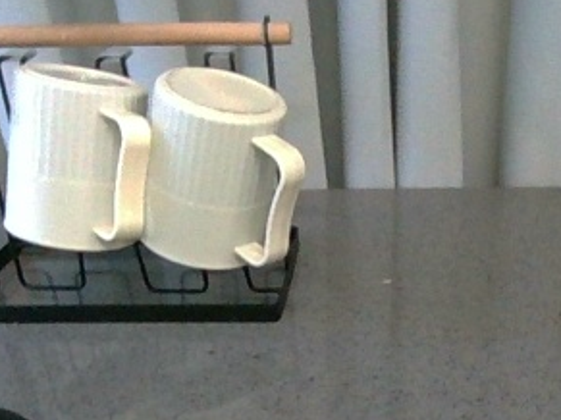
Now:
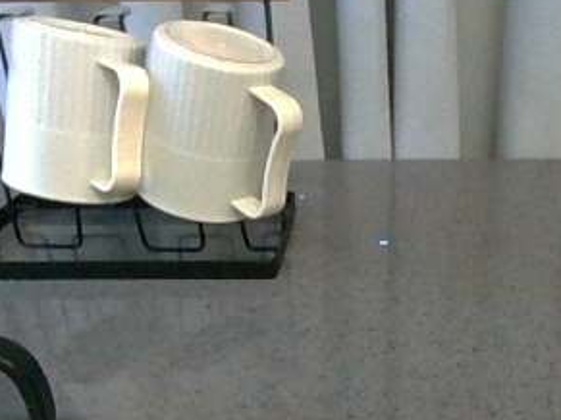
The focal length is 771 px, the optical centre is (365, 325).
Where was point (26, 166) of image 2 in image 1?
[28, 217]
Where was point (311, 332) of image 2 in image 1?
[315, 380]
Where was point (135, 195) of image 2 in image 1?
[138, 242]
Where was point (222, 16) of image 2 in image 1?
[224, 57]
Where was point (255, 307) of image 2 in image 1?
[258, 352]
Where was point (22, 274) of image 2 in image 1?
[25, 317]
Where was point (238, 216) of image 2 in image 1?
[241, 263]
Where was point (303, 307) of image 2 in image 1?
[307, 352]
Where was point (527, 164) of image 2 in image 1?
[530, 193]
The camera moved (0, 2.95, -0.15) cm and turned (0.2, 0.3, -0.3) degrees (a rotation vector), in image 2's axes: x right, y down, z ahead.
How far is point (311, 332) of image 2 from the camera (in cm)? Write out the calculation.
Match in image 1: (315, 380)
Lens distortion: small
Without the rotation = (315, 380) rotated by (-0.2, -0.3, 0.3) degrees = (311, 382)
Parallax in y = 382 - 332 = 50 px
Pixels from centre = 382 - 325 = 57 px
Depth = (focal length * move down - pixels from centre * move ahead) / parallax = (771 * 2.95 - 57 * (-0.15)) / 50 = (2274.45 - (-8.55)) / 50 = 2283 / 50 = 45.7 cm
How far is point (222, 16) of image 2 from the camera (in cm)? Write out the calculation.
Match in image 1: (224, 57)
Lens distortion: small
Without the rotation = (224, 57) rotated by (-0.2, -0.3, 0.3) degrees = (221, 59)
Parallax in y = 59 - 16 = 43 px
Pixels from centre = 59 - 325 = -266 px
Depth = (focal length * move down - pixels from centre * move ahead) / parallax = (771 * 2.95 - (-266) * (-0.15)) / 43 = (2274.45 - 39.9) / 43 = 2234.55 / 43 = 52.0 cm
